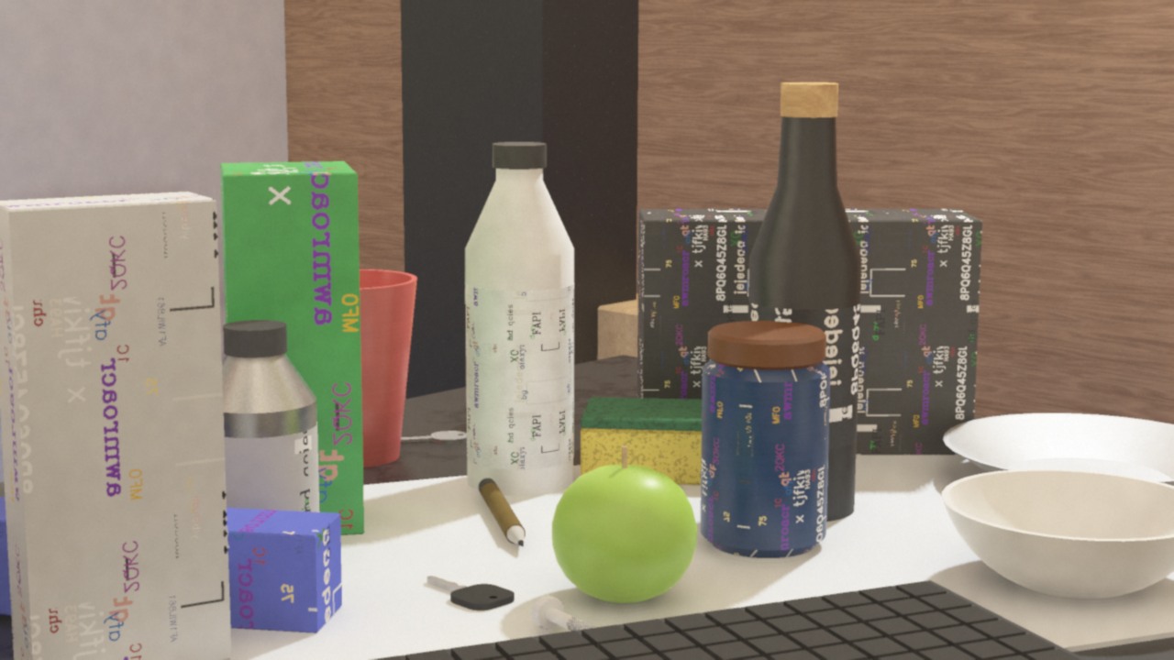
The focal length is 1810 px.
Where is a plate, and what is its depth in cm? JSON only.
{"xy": [1068, 444], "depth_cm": 109.8}
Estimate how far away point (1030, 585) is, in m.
0.839
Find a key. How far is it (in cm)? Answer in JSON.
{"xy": [440, 437], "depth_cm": 114.9}
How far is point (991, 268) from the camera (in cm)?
353.2
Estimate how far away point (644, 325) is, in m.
1.090
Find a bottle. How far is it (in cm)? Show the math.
Pixel: (520, 333)
Edges: (519, 142), (519, 495)
Apparent size = 495 - 142 = 353 px
Actual size ≈ 19.7 cm
Distance = focal length × actual size / apparent size = 1810 × 19.7 / 353 = 101.0 cm
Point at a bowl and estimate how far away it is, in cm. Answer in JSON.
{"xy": [1068, 516], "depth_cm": 91.2}
